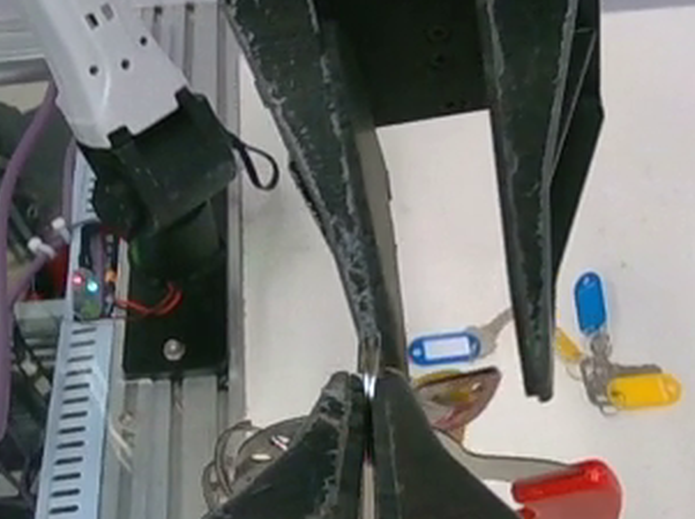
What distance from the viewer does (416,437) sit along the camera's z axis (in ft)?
0.369

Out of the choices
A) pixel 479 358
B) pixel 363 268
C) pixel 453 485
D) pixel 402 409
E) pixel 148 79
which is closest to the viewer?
pixel 453 485

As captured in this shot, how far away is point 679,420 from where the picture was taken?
556mm

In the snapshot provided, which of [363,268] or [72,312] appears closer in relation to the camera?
[363,268]

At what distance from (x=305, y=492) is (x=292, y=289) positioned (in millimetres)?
546

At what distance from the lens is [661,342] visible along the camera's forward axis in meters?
0.593

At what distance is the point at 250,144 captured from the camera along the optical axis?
2.408 feet

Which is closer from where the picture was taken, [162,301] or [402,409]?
[402,409]

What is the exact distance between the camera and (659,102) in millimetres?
739

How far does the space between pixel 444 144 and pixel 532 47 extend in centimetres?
56.9

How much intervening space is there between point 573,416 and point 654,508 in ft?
0.243

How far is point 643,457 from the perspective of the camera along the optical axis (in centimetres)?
54.2

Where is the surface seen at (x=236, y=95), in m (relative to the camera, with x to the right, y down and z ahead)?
(-0.093, -0.138, 0.766)

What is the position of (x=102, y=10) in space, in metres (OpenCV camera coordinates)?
(-0.135, -0.138, 0.505)

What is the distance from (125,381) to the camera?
597mm

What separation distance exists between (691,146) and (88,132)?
45.9cm

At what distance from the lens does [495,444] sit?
0.553m

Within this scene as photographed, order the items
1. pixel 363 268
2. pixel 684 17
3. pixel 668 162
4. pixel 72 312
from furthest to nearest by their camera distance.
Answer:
pixel 684 17 → pixel 668 162 → pixel 72 312 → pixel 363 268

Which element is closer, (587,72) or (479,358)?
(587,72)

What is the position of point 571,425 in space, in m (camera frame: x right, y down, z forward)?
(0.141, 0.105, 0.558)

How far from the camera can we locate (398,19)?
188 mm

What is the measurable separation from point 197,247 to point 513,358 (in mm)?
226

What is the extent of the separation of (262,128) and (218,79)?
6.9 centimetres
